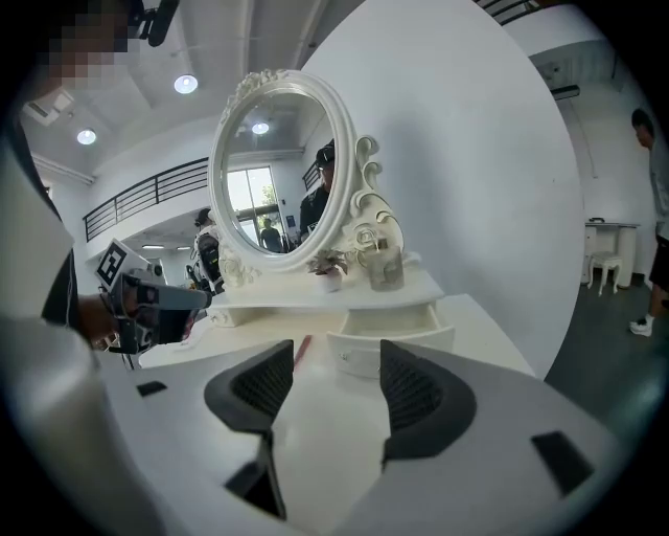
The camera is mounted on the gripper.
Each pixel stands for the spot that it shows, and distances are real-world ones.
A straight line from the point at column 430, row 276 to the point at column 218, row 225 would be 26.3 inches long.
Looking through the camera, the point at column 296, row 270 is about 17.2 inches away.
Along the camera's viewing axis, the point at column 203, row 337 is 15.9 inches out.
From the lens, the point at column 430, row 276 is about 11.4 inches away.
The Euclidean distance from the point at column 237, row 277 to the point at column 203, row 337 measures 9.5 inches.
